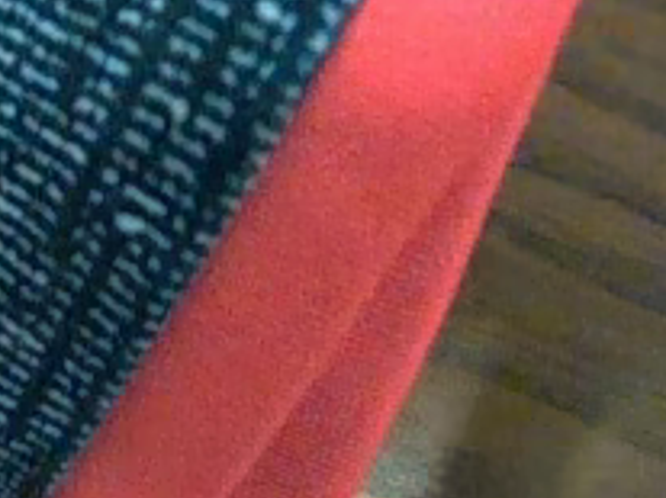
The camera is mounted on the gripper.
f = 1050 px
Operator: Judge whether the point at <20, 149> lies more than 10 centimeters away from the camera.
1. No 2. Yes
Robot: 1
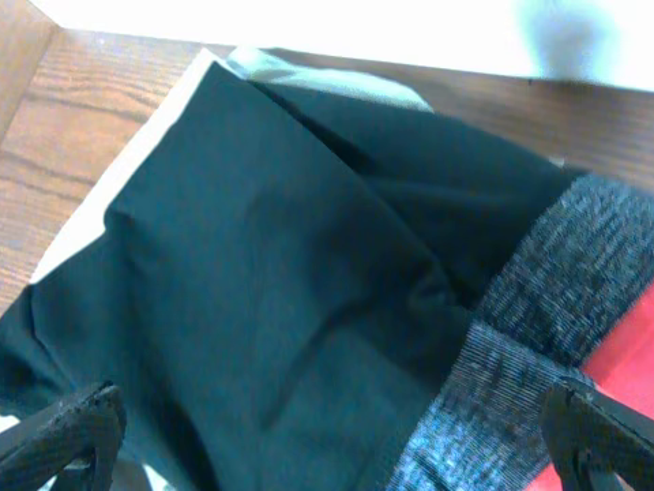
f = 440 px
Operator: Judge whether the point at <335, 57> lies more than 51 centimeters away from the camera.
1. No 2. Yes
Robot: 1
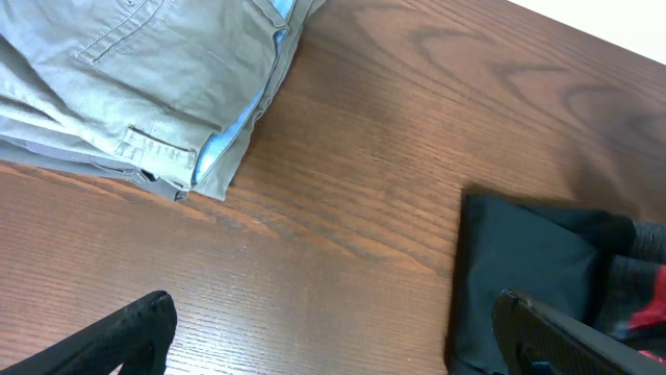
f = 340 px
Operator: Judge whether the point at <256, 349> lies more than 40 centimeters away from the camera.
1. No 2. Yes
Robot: 1
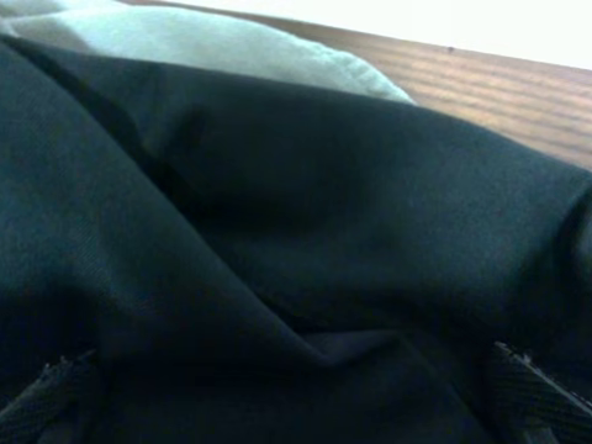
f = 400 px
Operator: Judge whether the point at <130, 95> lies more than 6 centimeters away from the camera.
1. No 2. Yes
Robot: 2
